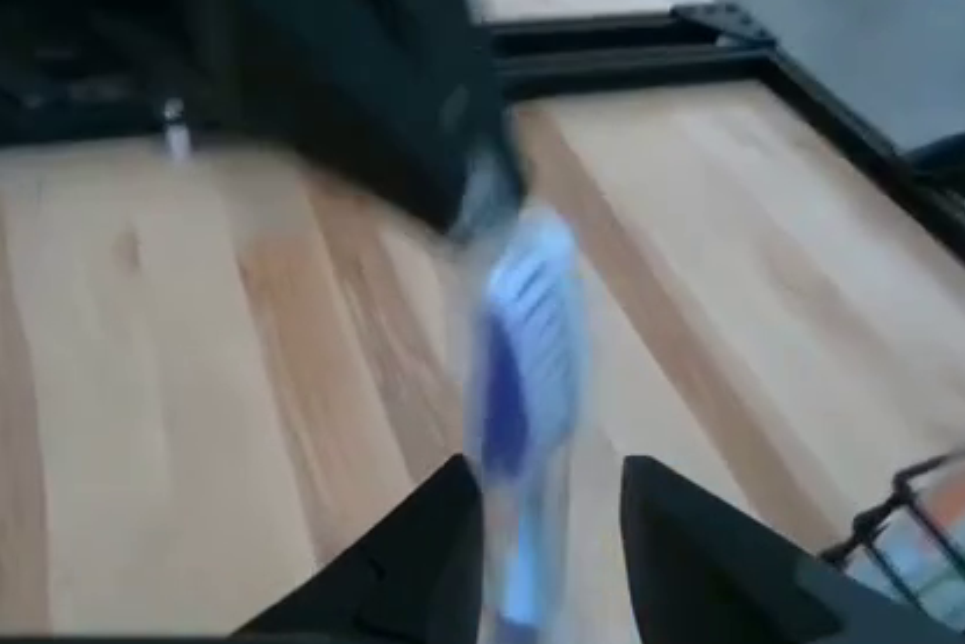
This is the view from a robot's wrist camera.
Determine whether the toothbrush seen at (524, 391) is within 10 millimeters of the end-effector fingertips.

No

